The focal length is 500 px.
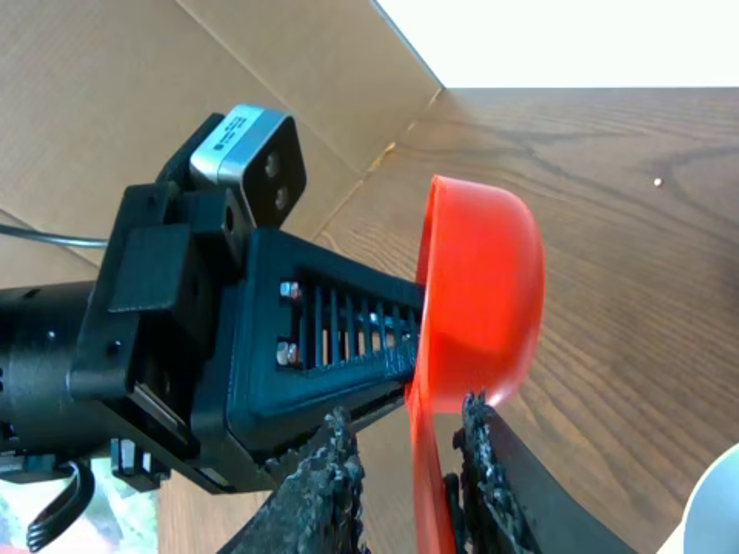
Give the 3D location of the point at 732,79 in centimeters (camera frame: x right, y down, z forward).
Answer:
(32.7, -17.8, 42.9)

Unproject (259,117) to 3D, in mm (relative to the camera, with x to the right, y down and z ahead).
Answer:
(-42, -62, 196)

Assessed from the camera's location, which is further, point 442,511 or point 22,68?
point 22,68

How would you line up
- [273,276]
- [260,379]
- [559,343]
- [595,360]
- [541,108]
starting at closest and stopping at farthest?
[260,379] → [273,276] → [595,360] → [559,343] → [541,108]

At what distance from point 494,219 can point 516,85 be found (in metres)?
0.66

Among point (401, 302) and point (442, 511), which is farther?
point (401, 302)

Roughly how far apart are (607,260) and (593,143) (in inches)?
6.57

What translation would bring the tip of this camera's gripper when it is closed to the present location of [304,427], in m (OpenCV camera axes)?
(-0.022, 0.006, 0.042)

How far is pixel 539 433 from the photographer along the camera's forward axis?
1.230 feet

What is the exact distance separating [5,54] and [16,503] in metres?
0.71

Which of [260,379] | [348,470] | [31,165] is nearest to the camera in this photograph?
[348,470]

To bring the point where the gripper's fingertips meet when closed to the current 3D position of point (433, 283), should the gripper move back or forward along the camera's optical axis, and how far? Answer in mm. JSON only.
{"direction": "forward", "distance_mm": 20}

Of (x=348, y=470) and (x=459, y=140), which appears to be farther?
(x=459, y=140)

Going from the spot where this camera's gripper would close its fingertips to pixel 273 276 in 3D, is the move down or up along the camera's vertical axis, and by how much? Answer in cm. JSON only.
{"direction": "up", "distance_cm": 3.5}

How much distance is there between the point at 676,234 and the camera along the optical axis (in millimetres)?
390

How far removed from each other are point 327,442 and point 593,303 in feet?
1.23

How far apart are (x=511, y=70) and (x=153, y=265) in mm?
674

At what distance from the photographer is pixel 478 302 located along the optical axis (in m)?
0.12

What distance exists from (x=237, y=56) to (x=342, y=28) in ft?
0.56

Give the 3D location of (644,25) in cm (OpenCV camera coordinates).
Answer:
(25.8, -23.6, 45.2)

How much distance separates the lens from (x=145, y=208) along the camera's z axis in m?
0.13

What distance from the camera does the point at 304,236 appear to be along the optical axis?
88.3 cm

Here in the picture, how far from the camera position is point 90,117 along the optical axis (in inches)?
28.11

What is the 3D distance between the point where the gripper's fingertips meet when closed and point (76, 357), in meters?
0.07

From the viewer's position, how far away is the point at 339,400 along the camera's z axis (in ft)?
0.45

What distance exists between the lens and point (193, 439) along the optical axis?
0.443 ft

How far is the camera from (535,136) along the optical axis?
23.88 inches
